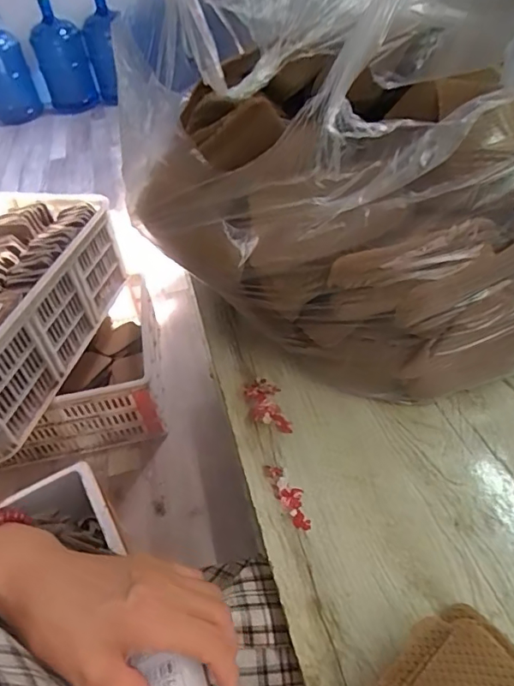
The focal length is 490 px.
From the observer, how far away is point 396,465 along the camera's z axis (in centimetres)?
41.3

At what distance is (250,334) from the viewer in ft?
1.76

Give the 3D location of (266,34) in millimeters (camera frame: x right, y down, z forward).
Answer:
(8, -269, 462)

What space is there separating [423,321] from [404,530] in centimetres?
16.6

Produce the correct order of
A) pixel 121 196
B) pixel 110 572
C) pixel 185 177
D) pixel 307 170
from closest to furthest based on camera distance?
pixel 110 572, pixel 307 170, pixel 185 177, pixel 121 196

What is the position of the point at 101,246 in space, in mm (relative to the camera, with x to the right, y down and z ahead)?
(-365, -220, 1176)

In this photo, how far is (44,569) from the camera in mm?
267

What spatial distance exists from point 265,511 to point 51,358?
2.422 ft

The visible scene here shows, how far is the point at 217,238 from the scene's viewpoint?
1.284ft

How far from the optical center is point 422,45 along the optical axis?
0.43 meters

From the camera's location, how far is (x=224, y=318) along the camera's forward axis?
0.58 meters

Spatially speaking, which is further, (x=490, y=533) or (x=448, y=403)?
(x=448, y=403)

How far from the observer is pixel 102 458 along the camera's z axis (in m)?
1.12

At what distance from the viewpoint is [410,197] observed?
1.186 feet

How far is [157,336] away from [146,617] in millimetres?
1105

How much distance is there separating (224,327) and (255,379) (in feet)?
0.30

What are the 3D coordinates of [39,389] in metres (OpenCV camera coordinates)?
(-0.428, 0.095, 0.960)

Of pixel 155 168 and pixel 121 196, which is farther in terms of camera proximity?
pixel 121 196

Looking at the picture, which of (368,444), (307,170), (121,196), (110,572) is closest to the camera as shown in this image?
(110,572)

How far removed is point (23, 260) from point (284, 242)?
0.88m

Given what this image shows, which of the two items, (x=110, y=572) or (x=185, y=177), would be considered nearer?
(x=110, y=572)

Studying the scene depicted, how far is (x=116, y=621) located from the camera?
24.7cm

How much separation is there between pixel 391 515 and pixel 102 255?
1.00 metres
